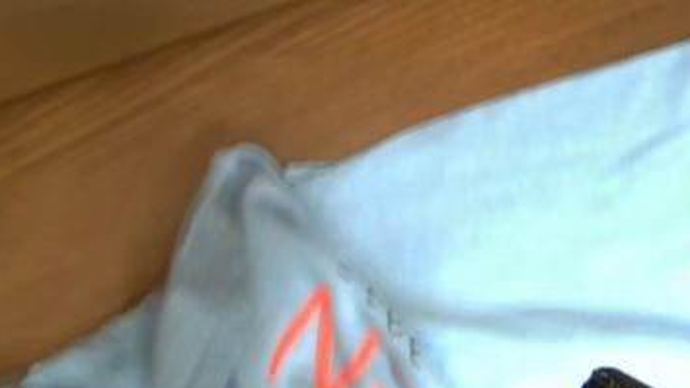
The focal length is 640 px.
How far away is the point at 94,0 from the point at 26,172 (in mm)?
136

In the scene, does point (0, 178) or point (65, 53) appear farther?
point (0, 178)

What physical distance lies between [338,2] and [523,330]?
21.5 cm

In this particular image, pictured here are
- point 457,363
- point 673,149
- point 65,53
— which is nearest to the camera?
point 65,53

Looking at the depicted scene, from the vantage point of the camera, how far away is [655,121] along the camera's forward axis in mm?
376

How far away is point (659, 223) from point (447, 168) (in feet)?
0.39

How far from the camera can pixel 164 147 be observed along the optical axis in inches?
14.22

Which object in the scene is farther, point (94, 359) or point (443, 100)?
point (443, 100)

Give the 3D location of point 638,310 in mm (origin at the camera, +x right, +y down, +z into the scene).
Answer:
(154, 61, 354)

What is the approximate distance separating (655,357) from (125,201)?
0.30 metres

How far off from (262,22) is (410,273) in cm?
17.2

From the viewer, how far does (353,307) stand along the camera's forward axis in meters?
0.31

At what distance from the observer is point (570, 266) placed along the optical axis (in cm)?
35.7

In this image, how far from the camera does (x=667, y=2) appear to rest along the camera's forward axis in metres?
0.39

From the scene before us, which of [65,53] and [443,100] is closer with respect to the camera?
[65,53]

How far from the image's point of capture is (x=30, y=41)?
0.28 m

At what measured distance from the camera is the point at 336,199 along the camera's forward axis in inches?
14.07

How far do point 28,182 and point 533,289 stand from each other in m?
0.29

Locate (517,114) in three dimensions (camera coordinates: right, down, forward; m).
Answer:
(0.098, -0.046, 0.373)

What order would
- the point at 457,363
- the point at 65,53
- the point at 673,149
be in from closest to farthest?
the point at 65,53 < the point at 457,363 < the point at 673,149

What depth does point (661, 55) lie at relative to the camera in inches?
15.11

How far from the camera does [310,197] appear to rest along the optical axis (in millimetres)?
356

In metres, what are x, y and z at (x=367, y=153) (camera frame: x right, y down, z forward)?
(0.012, -0.024, 0.365)
